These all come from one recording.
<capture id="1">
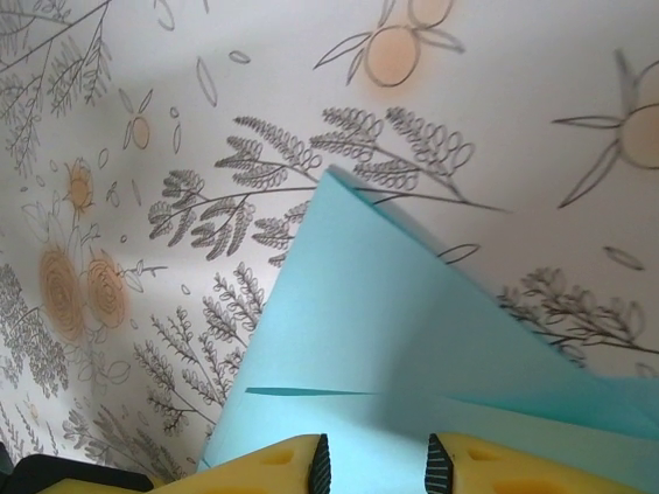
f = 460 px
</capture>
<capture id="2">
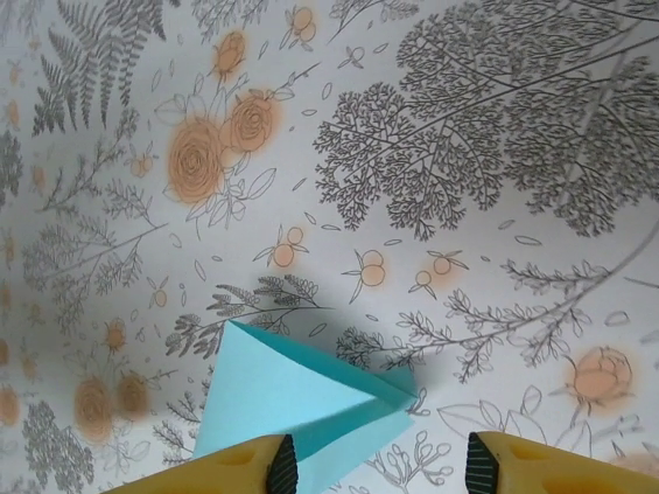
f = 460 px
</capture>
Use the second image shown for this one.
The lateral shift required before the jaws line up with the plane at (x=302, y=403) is 3 cm to the left.
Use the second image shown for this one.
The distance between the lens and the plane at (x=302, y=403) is 18 cm.
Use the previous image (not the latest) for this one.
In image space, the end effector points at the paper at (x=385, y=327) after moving up.
